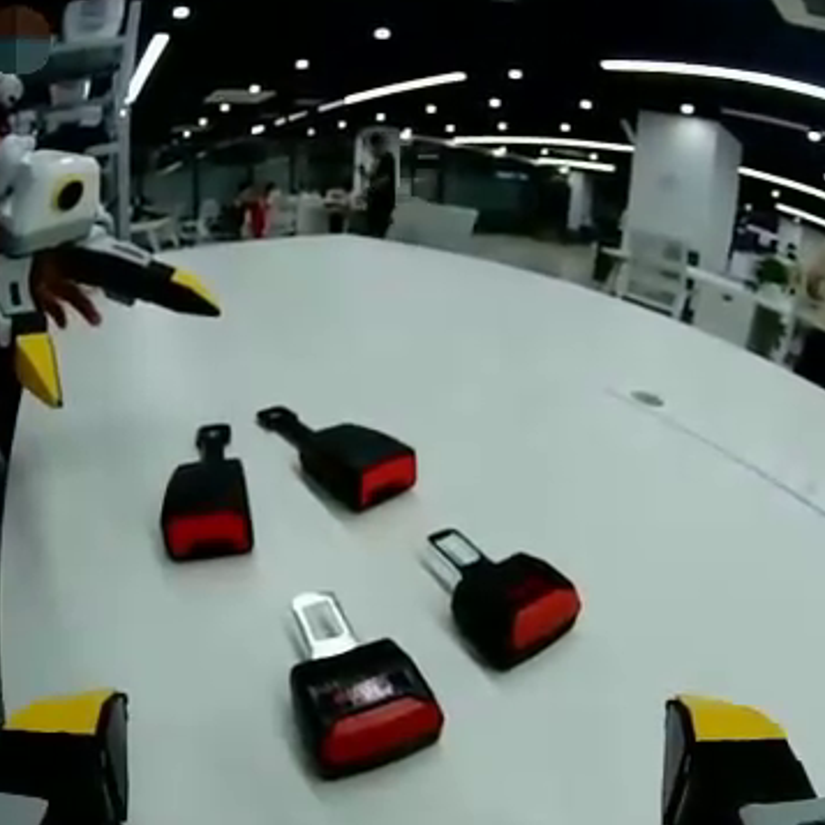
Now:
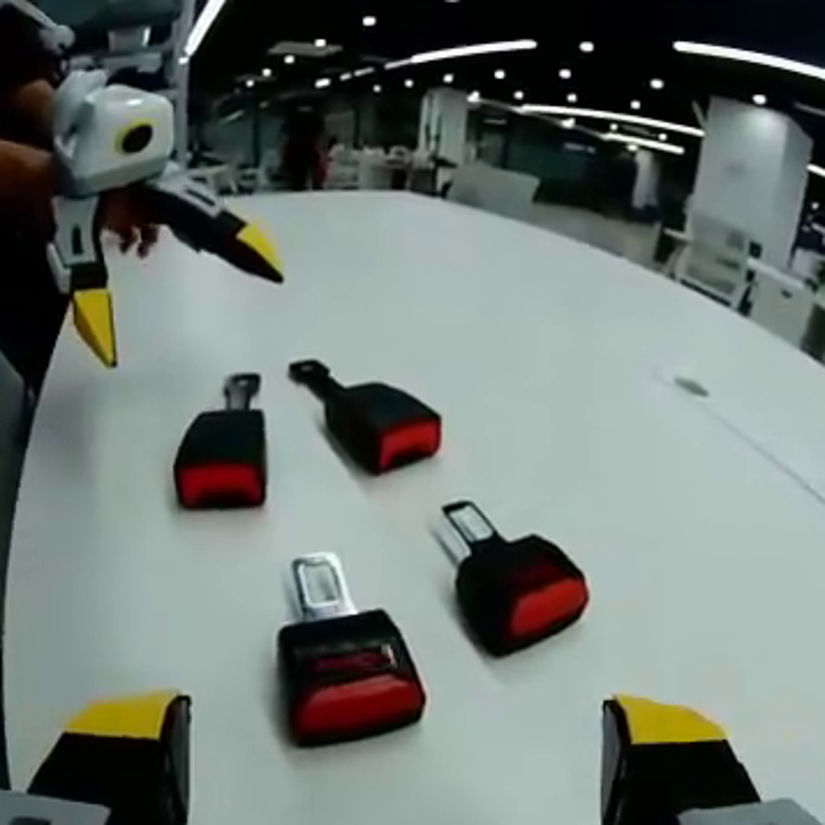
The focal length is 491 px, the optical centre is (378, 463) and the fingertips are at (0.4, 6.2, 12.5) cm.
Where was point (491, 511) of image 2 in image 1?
[475, 536]
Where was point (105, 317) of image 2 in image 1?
[48, 361]
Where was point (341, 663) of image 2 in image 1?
[357, 693]
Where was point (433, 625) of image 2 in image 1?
[437, 648]
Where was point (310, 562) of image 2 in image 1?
[308, 602]
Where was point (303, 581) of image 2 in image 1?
[304, 620]
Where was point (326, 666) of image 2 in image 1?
[343, 698]
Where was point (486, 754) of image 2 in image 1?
[508, 764]
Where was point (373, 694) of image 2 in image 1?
[392, 719]
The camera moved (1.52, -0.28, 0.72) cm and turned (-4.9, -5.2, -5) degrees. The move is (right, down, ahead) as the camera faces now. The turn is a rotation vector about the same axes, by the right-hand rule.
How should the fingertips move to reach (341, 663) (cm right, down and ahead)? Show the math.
Same point in image 1: (357, 693)
Lens distortion: large, but it has little effect on this depth
With the camera's turn undone = (357, 693) rotated by (4.9, 5.2, 5) degrees = (384, 643)
Disparity in x = 384 - 341 = 43 px
Pixels from centre = 384 - 378 = 6 px
Depth = (focal length · move right - pixels from centre · move ahead) / disparity = (491 · 1.52 - 6 · 0.72) / 43 = (746.32 - 4.32) / 43 = 742 / 43 = 17.3 cm
Right of the camera ≈ -1.4 cm
Down from the camera ≈ 7.5 cm
Offset = (right, down, depth) - fingertips = (-1.4, 7.5, 17.3) - (0.4, 6.2, 12.5) = (-1.8, 1.3, 4.8) cm
Between the fingers? no
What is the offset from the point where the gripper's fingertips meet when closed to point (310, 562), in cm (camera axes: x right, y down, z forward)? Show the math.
Same point in image 1: (308, 602)
Lens distortion: small
With the camera's turn undone = (308, 602) rotated by (4.9, 5.2, 5) degrees = (344, 552)
Disparity in x = 344 - 310 = 34 px
Pixels from centre = 344 - 378 = -34 px
Depth = (focal length · move right - pixels from centre · move ahead) / disparity = (491 · 1.52 - (-34) · 0.72) / 34 = (746.32 - (-24.48)) / 34 = 770.8 / 34 = 22.7 cm
Right of the camera = (x - centre x) · depth / focal length = (310 - 378) · 22.7 / 491 = -3.1 cm
Down from the camera = (y - centre y) · depth / focal length = (562 - 463) · 22.7 / 491 = 4.6 cm
Offset = (right, down, depth) - fingertips = (-3.1, 4.6, 22.7) - (0.4, 6.2, 12.5) = (-3.5, -1.6, 10.2) cm
Between the fingers? no
